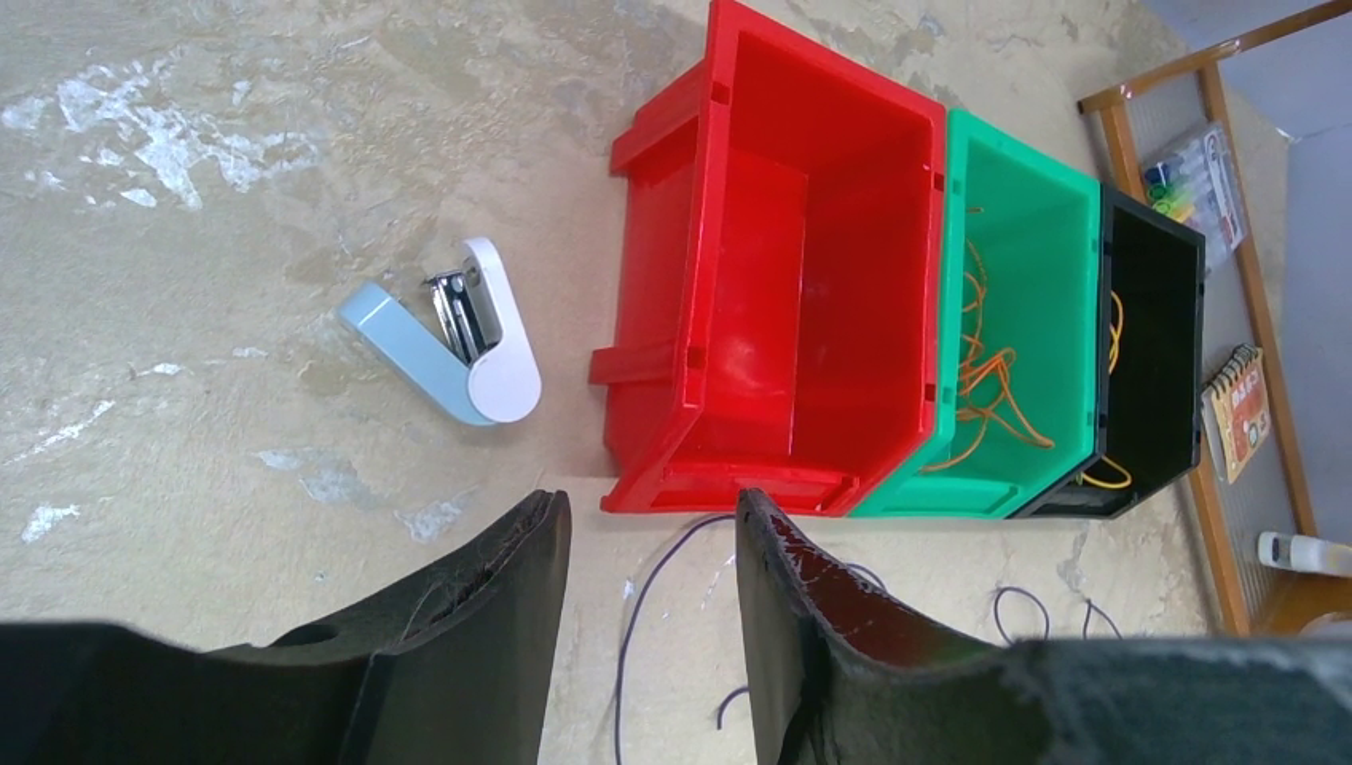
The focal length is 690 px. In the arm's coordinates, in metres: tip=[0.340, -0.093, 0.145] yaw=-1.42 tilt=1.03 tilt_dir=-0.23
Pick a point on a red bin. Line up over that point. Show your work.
Red bin: at (767, 362)
Where the gripper would land: (479, 480)
Error right in the picture ≈ 0.137 m
Error up in the picture ≈ 0.053 m
Picture right, in the arm's axes = (cos(yaw), sin(yaw)) = (cos(-1.42), sin(-1.42)) = (0.150, -0.989)
Picture up, in the arm's axes = (-sin(yaw), cos(yaw)) = (0.989, 0.150)
Move = error right · picture right + error up · picture up = 0.137 · (0.150, -0.989) + 0.053 · (0.989, 0.150) = (0.073, -0.128) m
Goal = tip + move = (0.340, -0.093) + (0.073, -0.128) = (0.413, -0.221) m
Length of the move = √(0.073² + (-0.128)²) = 0.147 m
Lined up before the move (within 0.02 m)? 0.147 ≥ 0.02, so no
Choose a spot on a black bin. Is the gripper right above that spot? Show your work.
Black bin: at (1151, 246)
Where the gripper would land: (479, 480)
Error right in the picture ≈ 0.374 m
Error up in the picture ≈ 0.132 m
Picture right, in the arm's axes = (cos(yaw), sin(yaw)) = (cos(-1.42), sin(-1.42)) = (0.150, -0.989)
Picture up, in the arm's axes = (-sin(yaw), cos(yaw)) = (0.989, 0.150)
Move = error right · picture right + error up · picture up = 0.374 · (0.150, -0.989) + 0.132 · (0.989, 0.150) = (0.187, -0.350) m
Goal = tip + move = (0.340, -0.093) + (0.187, -0.350) = (0.527, -0.443) m
Length of the move = √(0.187² + (-0.350)²) = 0.397 m
Lined up (within 0.02 m)? 0.397 ≥ 0.02, so no
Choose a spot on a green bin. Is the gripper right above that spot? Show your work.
Green bin: at (1021, 203)
Where the gripper would land: (479, 480)
Error right in the picture ≈ 0.260 m
Error up in the picture ≈ 0.140 m
Picture right, in the arm's axes = (cos(yaw), sin(yaw)) = (cos(-1.42), sin(-1.42)) = (0.150, -0.989)
Picture up, in the arm's axes = (-sin(yaw), cos(yaw)) = (0.989, 0.150)
Move = error right · picture right + error up · picture up = 0.260 · (0.150, -0.989) + 0.140 · (0.989, 0.150) = (0.177, -0.236) m
Goal = tip + move = (0.340, -0.093) + (0.177, -0.236) = (0.517, -0.329) m
Length of the move = √(0.177² + (-0.236)²) = 0.295 m
Lined up (within 0.02 m)? 0.295 ≥ 0.02, so no
